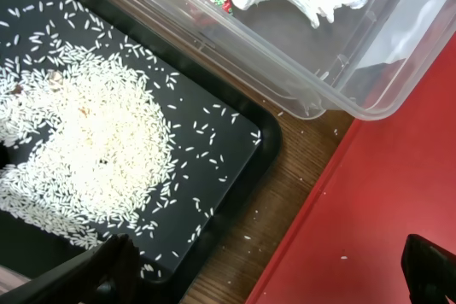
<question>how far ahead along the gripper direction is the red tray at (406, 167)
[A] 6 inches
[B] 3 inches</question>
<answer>A</answer>
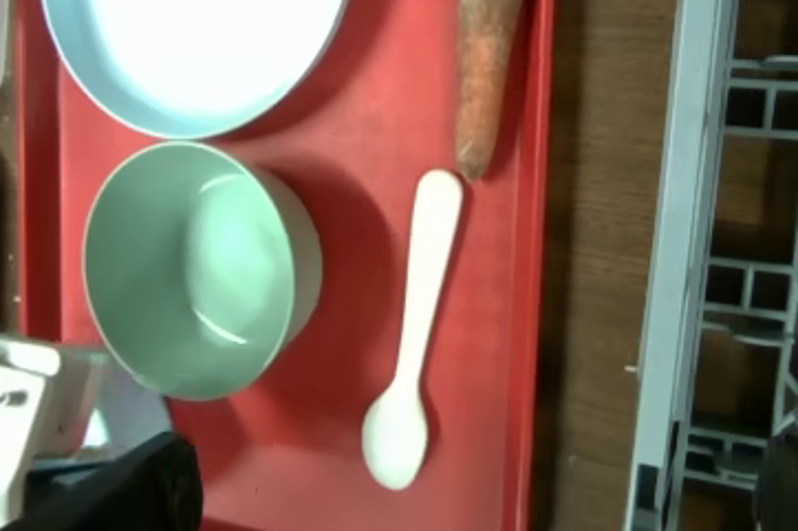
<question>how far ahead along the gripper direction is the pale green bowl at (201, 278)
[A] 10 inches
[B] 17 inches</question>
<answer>A</answer>
